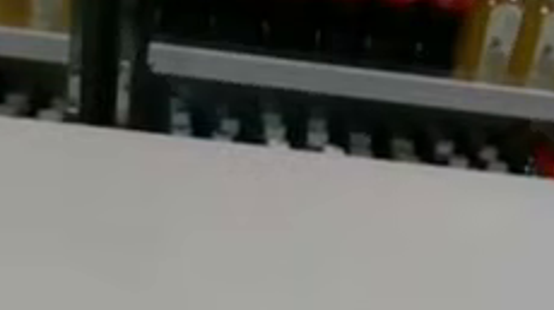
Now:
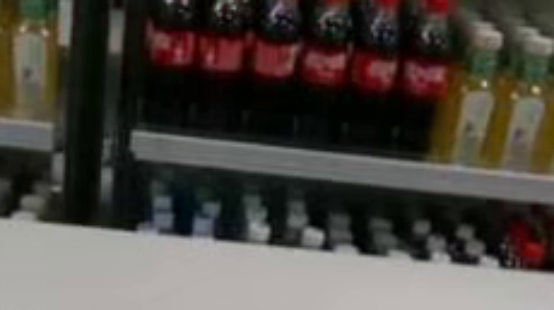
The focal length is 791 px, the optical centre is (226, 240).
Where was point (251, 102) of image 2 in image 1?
[272, 13]
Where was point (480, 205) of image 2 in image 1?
[505, 125]
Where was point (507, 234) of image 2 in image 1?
[531, 155]
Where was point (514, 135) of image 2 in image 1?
[542, 52]
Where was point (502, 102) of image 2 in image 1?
[531, 16]
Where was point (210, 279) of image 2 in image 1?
[224, 181]
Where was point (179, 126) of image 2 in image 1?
[198, 38]
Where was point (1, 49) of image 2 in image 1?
out of view
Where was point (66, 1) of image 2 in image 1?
out of view
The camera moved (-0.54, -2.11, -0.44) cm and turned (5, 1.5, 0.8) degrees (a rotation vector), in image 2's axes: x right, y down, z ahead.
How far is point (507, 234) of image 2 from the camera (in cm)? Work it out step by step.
Match in image 1: (531, 155)
Lens distortion: small
With the camera's turn undone = (531, 155) rotated by (-5, -1.5, -0.8) degrees = (505, 221)
Parallax in y = 221 − 234 = -13 px
Pixels from centre = 221 − 240 = -19 px
Depth = (focal length × move down − pixels from centre × move ahead) / parallax = (791 × (-2.11) − (-19) × (-0.44)) / (-13) = (-1669.01 − 8.36) / (-13) = -1677.37 / (-13) = 129.0 cm
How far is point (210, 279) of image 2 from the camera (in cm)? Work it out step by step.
Match in image 1: (224, 181)
Lens distortion: small
With the camera's turn undone = (224, 181) rotated by (-5, -1.5, -0.8) degrees = (203, 250)
Parallax in y = 250 − 279 = -29 px
Pixels from centre = 250 − 240 = 10 px
Depth = (focal length × move down − pixels from centre × move ahead) / parallax = (791 × (-2.11) − 10 × (-0.44)) / (-29) = (-1669.01 − (-4.4)) / (-29) = -1664.61 / (-29) = 57.4 cm
